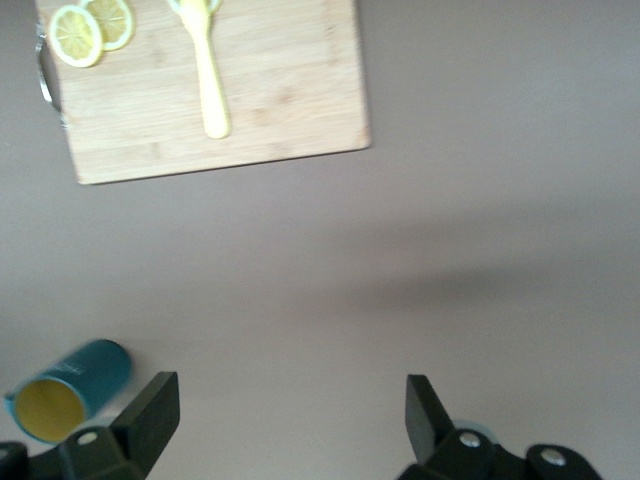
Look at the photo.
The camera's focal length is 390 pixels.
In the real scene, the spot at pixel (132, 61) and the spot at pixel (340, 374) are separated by 44 centimetres, point to point.
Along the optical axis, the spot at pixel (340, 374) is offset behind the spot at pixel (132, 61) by 7 centimetres.
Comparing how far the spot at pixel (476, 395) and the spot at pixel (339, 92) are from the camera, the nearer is the spot at pixel (339, 92).
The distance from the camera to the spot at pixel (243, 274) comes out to 47 centimetres.
